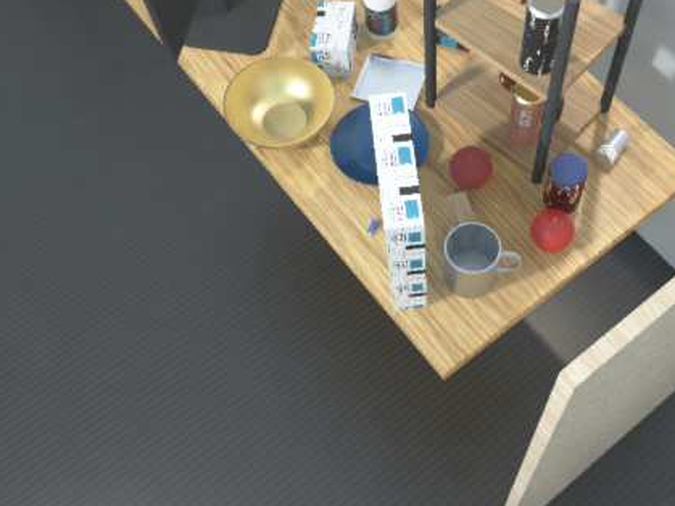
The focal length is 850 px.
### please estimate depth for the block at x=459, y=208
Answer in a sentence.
Measured from the camera, the block at x=459, y=208 is 1.38 m away.

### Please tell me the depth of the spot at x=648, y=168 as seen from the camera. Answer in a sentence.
The z-distance from the camera to the spot at x=648, y=168 is 1.41 m.

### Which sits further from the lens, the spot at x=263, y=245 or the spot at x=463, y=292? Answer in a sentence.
Of the spot at x=463, y=292 and the spot at x=263, y=245, the more distant from the viewpoint is the spot at x=263, y=245.

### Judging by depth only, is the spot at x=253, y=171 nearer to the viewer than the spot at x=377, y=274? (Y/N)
N

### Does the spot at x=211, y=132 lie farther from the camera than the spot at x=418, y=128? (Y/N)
Y

